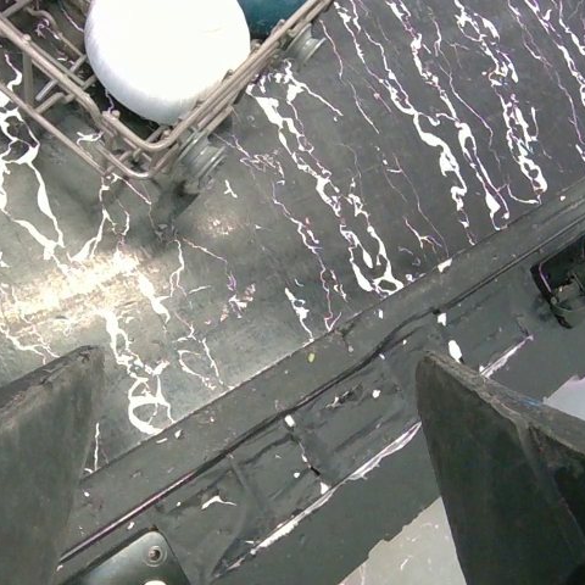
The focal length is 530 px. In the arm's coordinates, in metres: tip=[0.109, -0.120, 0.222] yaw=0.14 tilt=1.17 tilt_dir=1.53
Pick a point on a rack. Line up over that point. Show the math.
Rack: at (162, 149)
Spot straight below the gripper: (133, 400)
Gap right in the image ≈ -0.010 m (as if seen from straight overhead; perspective puts the point's pixel right of the landing spot)
Gap up in the image ≈ 0.125 m
Image right, in the arm's axes = (cos(yaw), sin(yaw)) = (cos(0.14), sin(0.14)) = (0.990, 0.140)
Image up, in the arm's axes = (-sin(yaw), cos(yaw)) = (-0.140, 0.990)
Move = gap right × image right + gap up × image up = -0.010 × (0.990, 0.140) + 0.125 × (-0.140, 0.990) = (-0.027, 0.122) m
Goal = tip + move = (0.109, -0.120) + (-0.027, 0.122) = (0.082, 0.002) m
Distance to move = √((-0.027)² + 0.122²) = 0.125 m
Lined up before the move (within 0.02 m)? 0.125 ≥ 0.02, so no
